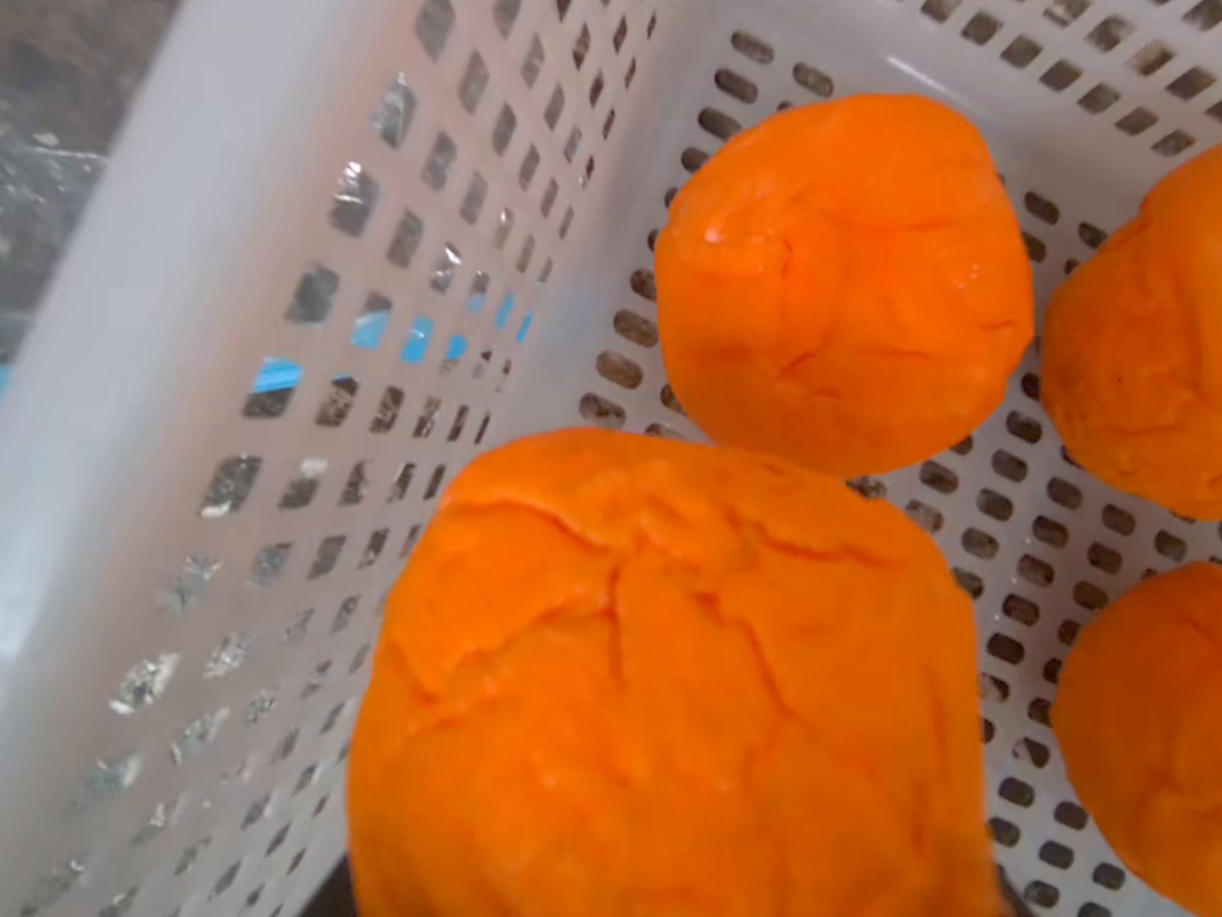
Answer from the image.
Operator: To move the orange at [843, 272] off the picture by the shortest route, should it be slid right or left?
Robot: right
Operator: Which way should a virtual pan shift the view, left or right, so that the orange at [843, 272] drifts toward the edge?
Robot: left
